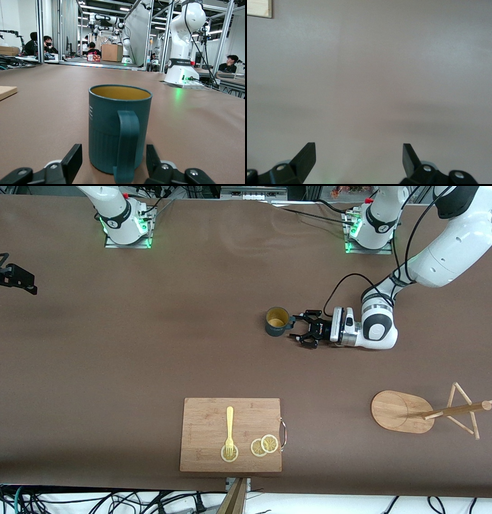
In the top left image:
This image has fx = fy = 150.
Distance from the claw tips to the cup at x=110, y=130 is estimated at 2.6 cm.
